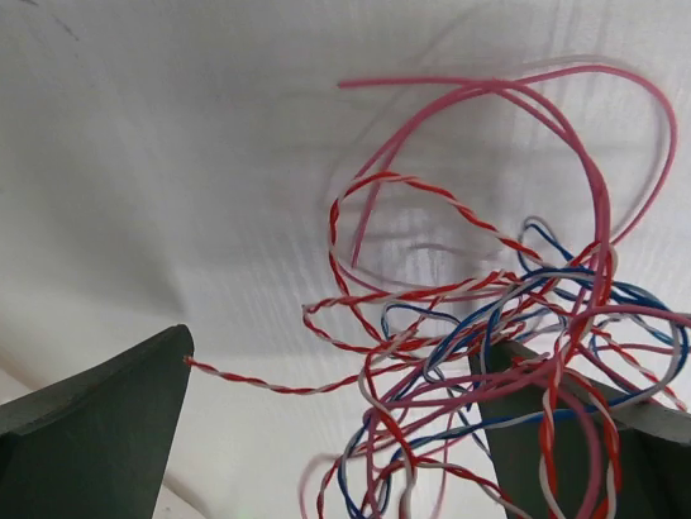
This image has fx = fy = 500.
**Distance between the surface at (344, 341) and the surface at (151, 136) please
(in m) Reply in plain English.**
The real-world distance between the surface at (344, 341) and the surface at (151, 136) is approximately 0.084 m.

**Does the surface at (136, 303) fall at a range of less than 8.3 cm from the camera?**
Nope

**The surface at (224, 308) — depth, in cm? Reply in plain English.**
Measured from the camera, the surface at (224, 308) is 15.1 cm away.

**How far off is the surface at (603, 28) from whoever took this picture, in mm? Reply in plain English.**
The surface at (603, 28) lies at roughly 99 mm from the camera.

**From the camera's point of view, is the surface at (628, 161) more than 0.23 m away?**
Nope

